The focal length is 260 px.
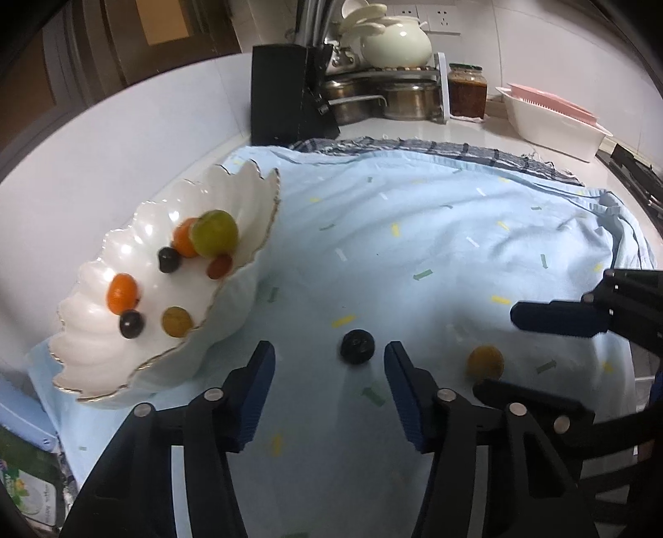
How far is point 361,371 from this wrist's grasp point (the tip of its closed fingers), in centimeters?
3.1

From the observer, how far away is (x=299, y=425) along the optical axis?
129 mm

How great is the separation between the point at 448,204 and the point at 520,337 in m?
0.15

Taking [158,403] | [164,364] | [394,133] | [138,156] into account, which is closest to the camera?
[164,364]

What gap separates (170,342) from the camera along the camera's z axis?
178 mm

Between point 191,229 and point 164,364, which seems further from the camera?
point 191,229

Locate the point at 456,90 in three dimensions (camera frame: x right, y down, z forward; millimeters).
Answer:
(291, -435, 403)

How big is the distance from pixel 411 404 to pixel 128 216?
15.63 inches

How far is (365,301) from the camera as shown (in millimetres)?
178

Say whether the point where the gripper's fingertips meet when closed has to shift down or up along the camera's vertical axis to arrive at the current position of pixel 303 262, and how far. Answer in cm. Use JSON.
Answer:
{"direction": "up", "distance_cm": 5.1}

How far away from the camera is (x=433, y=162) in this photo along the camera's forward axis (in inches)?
11.14

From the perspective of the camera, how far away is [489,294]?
0.16 meters

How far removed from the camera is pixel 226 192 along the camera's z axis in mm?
261

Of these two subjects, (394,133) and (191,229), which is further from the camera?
(394,133)

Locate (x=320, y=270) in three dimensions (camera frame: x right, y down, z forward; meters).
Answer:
(-0.007, -0.009, 0.206)

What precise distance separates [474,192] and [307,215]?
18.9 centimetres

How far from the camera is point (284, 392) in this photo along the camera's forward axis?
0.473 feet

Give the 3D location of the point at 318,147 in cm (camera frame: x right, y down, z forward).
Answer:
(-1.9, -23.5, 40.2)

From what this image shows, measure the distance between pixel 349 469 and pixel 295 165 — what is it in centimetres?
39.0

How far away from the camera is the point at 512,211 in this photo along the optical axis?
0.21 meters

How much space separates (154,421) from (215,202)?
0.866 feet

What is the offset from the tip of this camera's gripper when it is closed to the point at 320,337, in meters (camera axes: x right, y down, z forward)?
(-0.005, 0.002, 0.035)

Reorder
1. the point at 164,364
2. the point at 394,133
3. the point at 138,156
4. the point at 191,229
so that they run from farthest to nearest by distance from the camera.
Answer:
the point at 394,133 → the point at 138,156 → the point at 191,229 → the point at 164,364

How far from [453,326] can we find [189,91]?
508 millimetres

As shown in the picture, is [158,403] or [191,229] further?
[191,229]

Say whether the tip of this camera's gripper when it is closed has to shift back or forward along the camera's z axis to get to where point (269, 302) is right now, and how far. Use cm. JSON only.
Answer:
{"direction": "forward", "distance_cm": 6.4}

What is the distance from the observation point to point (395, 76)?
393 millimetres
